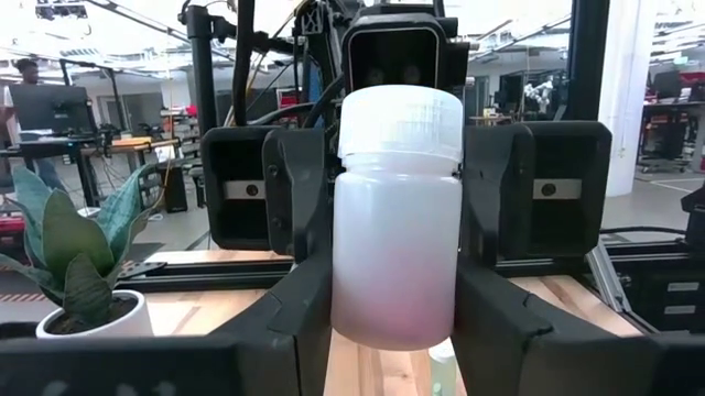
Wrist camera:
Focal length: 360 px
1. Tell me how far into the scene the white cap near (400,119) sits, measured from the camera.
8.1 cm
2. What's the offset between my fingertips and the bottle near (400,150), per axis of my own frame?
right: 0.0 cm; up: 3.9 cm; back: 1.7 cm
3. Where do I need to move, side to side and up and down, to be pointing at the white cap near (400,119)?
right: 0.0 cm; up: 4.5 cm
